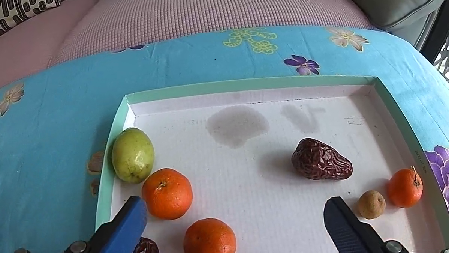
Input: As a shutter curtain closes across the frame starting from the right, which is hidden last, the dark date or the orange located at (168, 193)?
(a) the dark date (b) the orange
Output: (b) the orange
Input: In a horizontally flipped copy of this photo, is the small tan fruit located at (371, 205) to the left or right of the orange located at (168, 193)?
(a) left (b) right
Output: (a) left
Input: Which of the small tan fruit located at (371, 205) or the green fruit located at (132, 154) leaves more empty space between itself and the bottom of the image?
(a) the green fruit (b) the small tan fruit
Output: (a) the green fruit
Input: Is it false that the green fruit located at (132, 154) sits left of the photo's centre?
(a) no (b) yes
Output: (a) no
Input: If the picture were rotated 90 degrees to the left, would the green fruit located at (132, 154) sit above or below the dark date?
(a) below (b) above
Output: (a) below
